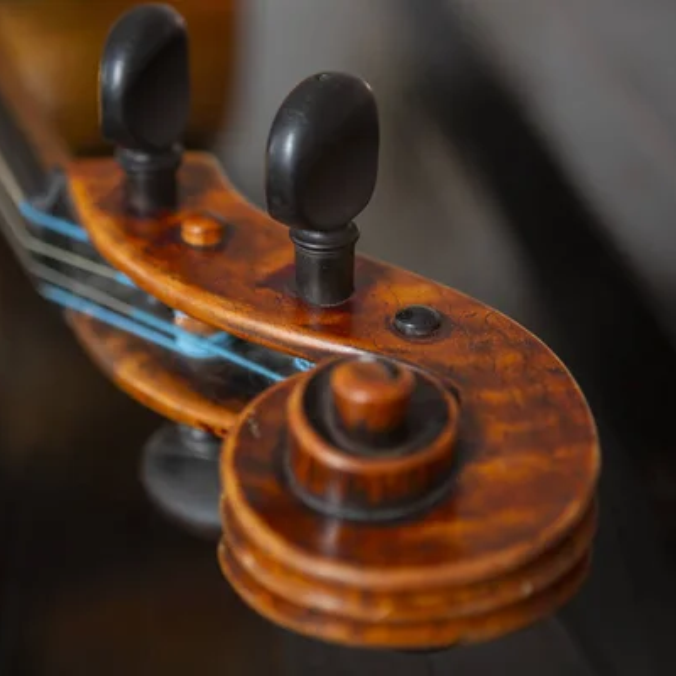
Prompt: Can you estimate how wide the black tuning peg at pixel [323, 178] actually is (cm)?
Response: 1.8 cm

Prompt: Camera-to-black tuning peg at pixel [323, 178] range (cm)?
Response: 27.6 cm

